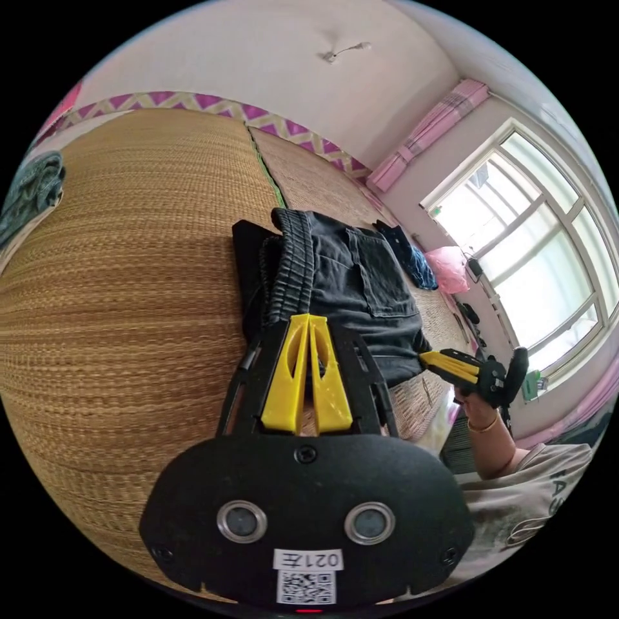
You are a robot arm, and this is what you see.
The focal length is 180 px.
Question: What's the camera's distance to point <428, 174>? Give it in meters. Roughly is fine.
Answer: 1.34

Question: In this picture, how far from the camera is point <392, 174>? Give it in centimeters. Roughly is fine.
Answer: 156

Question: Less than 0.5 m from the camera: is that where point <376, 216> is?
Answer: nope

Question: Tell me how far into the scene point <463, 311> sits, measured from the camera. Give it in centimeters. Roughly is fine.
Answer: 122

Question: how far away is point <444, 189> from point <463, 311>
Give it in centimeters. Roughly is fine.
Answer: 130

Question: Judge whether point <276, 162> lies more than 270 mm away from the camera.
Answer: yep

